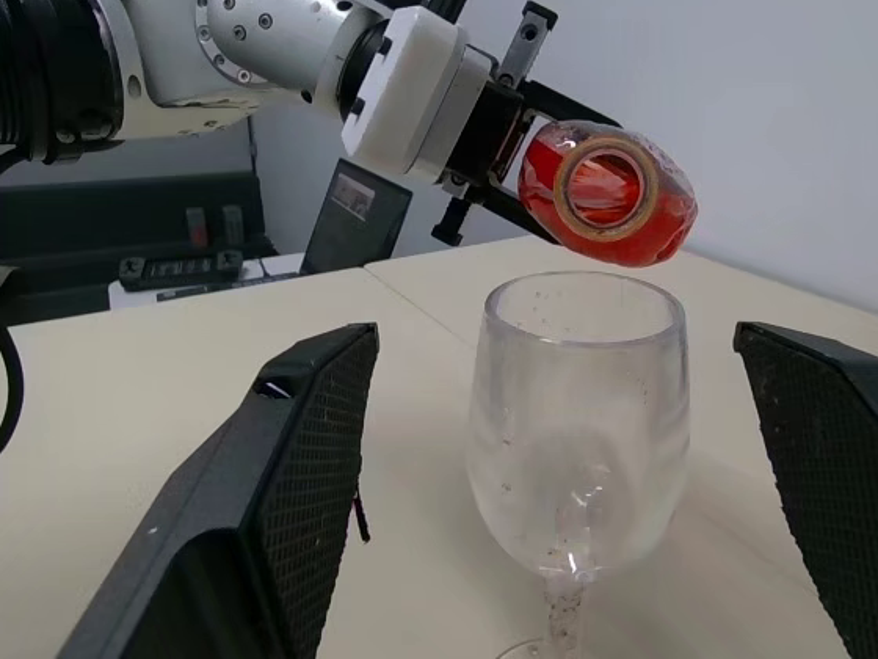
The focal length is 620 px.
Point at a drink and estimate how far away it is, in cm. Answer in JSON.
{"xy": [615, 206], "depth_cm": 21.0}
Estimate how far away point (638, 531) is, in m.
0.195
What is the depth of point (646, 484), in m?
0.191
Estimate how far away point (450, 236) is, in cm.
26.8
